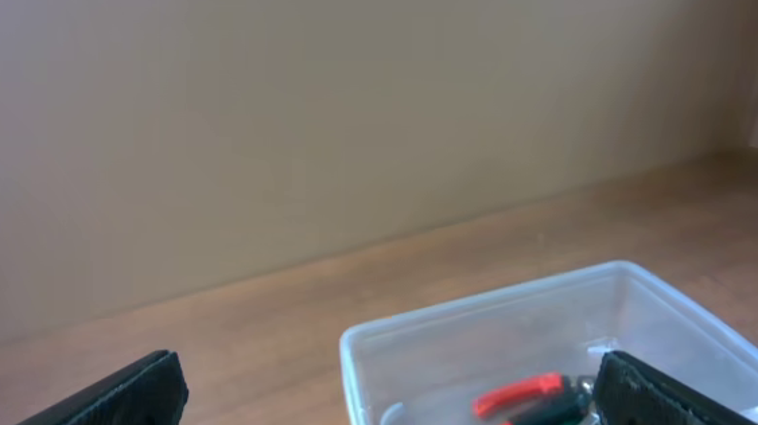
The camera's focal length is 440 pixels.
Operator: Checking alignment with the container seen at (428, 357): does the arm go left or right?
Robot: right
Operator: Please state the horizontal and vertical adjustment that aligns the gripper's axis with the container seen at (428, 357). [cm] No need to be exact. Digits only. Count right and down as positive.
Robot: [4, 24]
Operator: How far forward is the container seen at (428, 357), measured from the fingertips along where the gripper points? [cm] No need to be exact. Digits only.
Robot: 25
